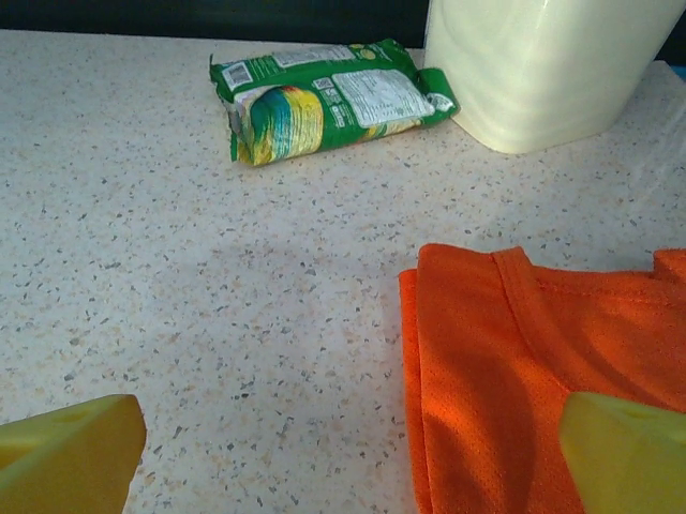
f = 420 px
From the camera's viewpoint, the farther of point x=622, y=468 and point x=150, y=434 is point x=150, y=434.
The straight-line distance between point x=150, y=434 and point x=326, y=193 is 15.5 centimeters.
Seen from the camera, point x=164, y=382 lies at a depth of 17.2 centimeters.
The camera sees point x=542, y=24 at a depth of 21.3 centimeters.
From the camera's viewpoint, the closer of point x=326, y=193 and point x=664, y=48 is point x=326, y=193.
Relative to the camera, point x=622, y=427 sits at a depth of 7.4 centimeters.
The distance from point x=542, y=24 to point x=622, y=427 is 21.2 centimeters.
